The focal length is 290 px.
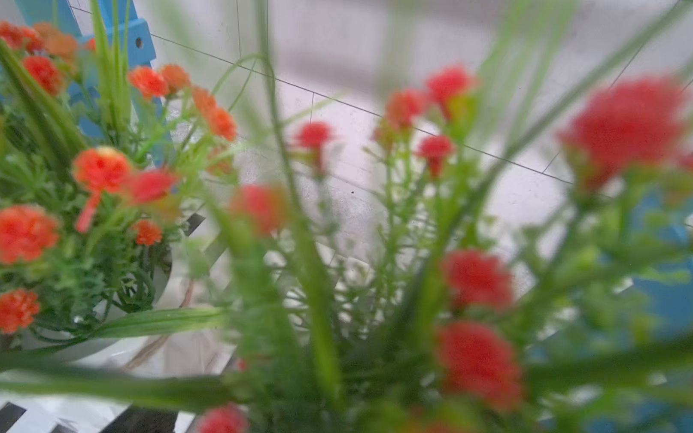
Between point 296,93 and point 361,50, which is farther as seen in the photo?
point 296,93

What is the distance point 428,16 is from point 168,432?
301 millimetres

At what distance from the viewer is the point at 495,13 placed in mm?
238

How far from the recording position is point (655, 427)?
6.9 centimetres

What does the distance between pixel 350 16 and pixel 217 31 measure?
15.9 centimetres

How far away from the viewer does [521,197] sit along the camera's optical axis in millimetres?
301

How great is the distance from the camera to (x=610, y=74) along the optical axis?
0.238m

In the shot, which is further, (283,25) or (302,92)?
(302,92)

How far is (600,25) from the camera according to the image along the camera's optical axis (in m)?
0.225

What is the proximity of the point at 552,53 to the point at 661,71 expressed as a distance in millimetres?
67

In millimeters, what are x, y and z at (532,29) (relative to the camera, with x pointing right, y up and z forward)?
(136, 129, 235)

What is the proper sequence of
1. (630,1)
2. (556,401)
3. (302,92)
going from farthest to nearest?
(302,92), (630,1), (556,401)

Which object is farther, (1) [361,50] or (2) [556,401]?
(1) [361,50]

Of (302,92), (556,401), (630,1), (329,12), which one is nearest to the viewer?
(556,401)

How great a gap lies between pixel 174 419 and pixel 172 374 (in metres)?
0.119

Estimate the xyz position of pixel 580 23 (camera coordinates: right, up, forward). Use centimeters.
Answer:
(16.3, 12.6, 22.7)

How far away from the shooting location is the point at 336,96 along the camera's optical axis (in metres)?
0.315

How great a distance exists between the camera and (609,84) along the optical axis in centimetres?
23.9

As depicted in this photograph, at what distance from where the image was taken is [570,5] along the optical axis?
0.224 meters

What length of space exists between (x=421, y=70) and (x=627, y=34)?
0.134m

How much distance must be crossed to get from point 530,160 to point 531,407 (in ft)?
0.856

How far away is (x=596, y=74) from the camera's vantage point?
0.236 metres

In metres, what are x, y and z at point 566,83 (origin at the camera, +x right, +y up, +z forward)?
(0.167, 0.095, 0.244)
